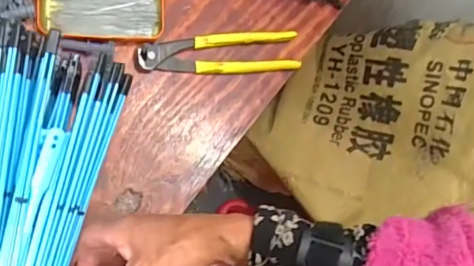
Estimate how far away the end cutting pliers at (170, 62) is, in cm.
59.3
